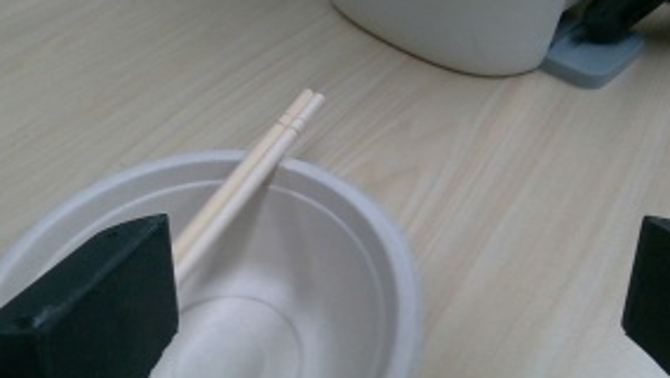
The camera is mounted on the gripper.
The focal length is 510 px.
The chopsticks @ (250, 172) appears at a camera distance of 18.1 cm.
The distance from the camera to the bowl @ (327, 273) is 18.8 cm.
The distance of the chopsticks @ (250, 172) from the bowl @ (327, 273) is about 4.6 cm.
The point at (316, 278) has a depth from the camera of 19.3 cm.
